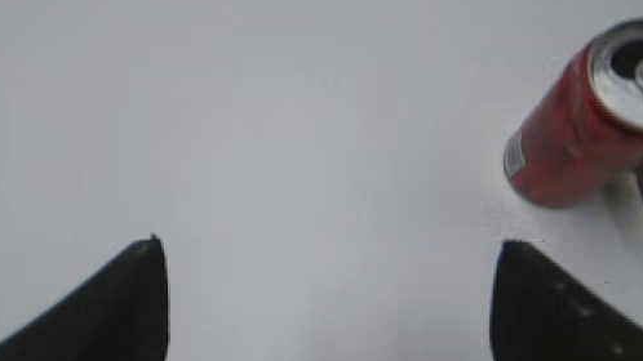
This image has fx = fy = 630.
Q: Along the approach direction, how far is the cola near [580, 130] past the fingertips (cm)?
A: 15.2 cm.
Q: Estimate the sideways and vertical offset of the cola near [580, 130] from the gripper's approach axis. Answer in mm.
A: 110 mm right and 30 mm down.
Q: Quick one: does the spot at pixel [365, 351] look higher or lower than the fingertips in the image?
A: Lower.
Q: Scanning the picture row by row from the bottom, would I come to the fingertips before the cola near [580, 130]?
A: Yes.
